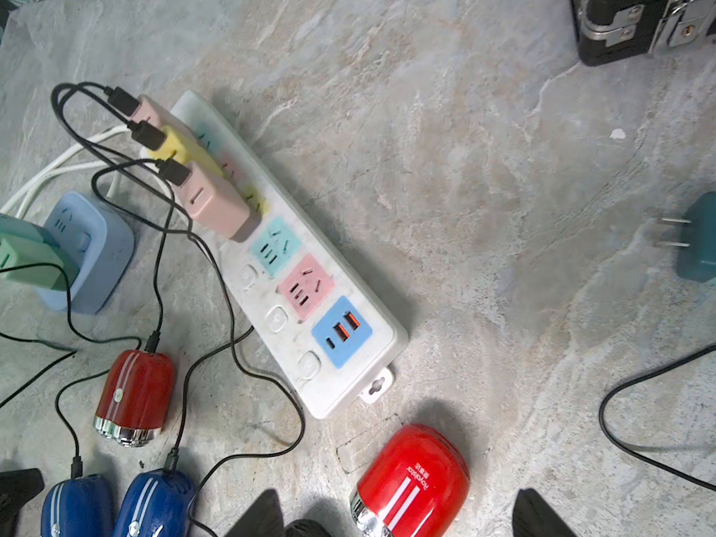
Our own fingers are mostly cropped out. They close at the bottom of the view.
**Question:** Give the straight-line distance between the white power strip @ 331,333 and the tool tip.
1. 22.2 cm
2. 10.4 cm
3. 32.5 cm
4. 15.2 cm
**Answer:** 4

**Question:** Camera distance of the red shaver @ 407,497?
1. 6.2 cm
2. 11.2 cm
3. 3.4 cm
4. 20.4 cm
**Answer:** 4

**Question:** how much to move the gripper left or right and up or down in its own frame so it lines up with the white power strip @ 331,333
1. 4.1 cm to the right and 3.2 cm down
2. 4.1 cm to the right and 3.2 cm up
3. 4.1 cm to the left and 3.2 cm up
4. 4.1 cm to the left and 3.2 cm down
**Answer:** 4

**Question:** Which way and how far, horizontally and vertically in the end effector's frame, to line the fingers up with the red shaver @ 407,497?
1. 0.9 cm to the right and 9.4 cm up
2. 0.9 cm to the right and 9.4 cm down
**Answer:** 2

